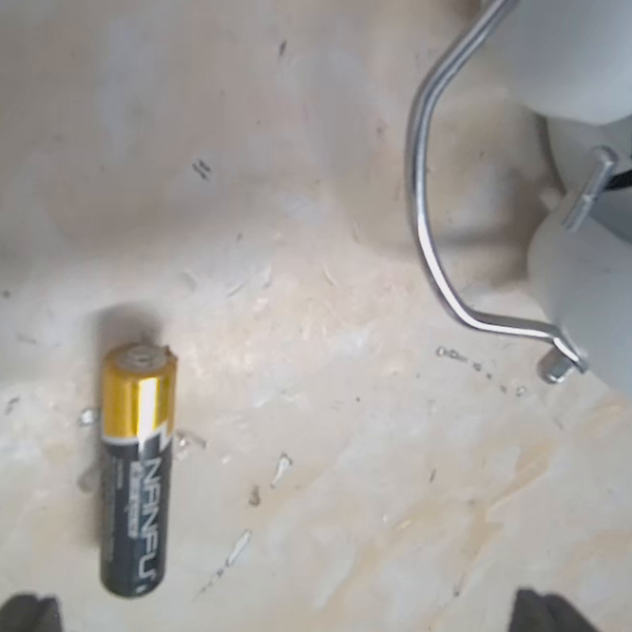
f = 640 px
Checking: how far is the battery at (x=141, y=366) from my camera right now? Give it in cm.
12 cm
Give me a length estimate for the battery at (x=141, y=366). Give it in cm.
5 cm
